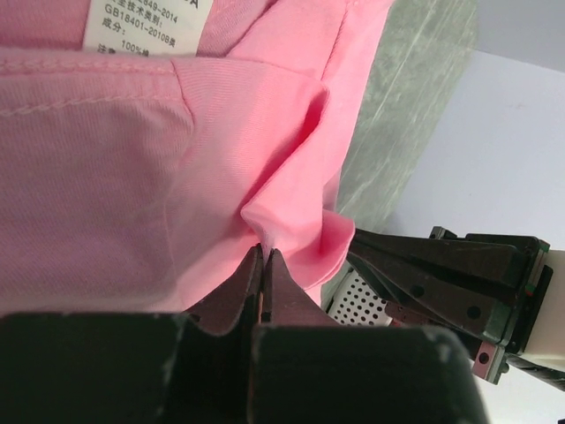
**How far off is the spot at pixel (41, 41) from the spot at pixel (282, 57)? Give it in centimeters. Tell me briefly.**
Around 7.7 cm.

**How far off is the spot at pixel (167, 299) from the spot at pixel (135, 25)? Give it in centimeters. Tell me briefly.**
Around 9.6 cm.

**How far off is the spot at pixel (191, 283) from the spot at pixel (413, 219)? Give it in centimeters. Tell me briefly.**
Around 59.0 cm.

